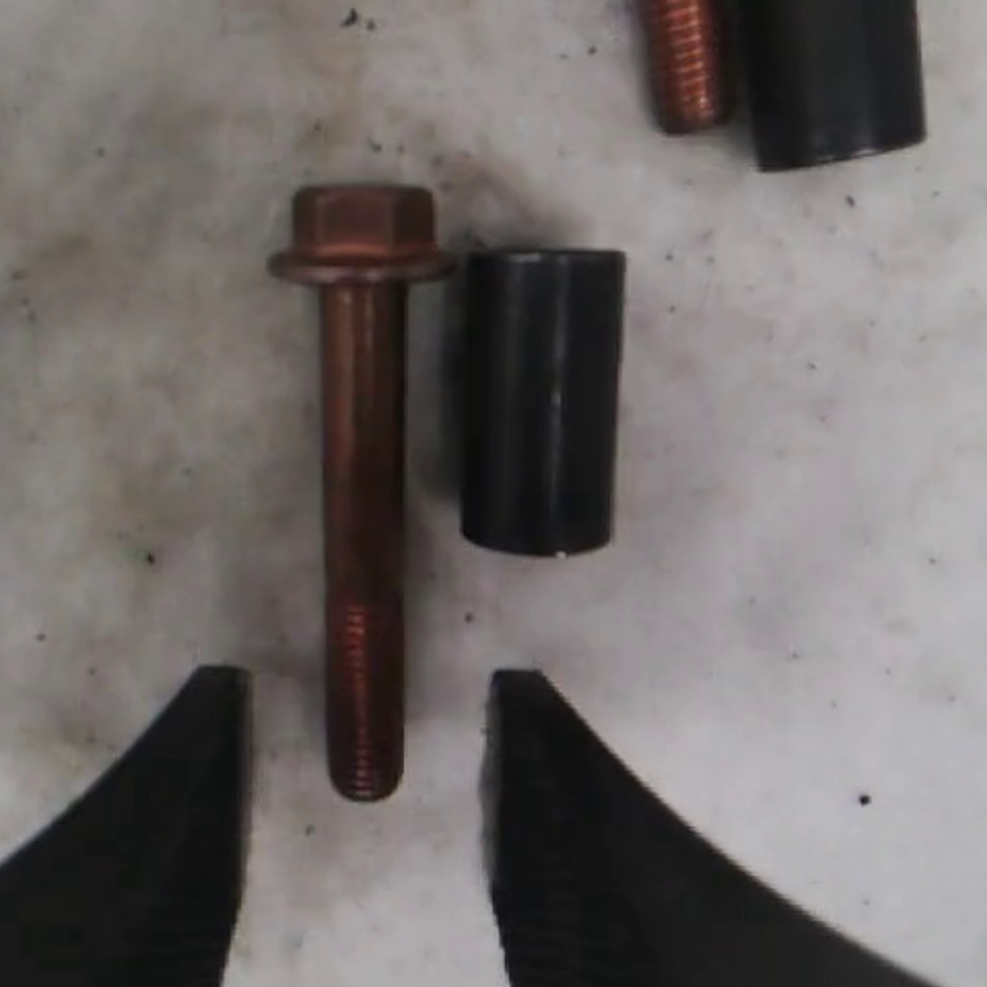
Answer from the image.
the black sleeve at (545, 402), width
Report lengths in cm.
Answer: Something like 1.7 centimeters.
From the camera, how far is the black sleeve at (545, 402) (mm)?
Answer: Depth: 112 millimeters.
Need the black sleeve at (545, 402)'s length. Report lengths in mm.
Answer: 34 millimeters end to end.
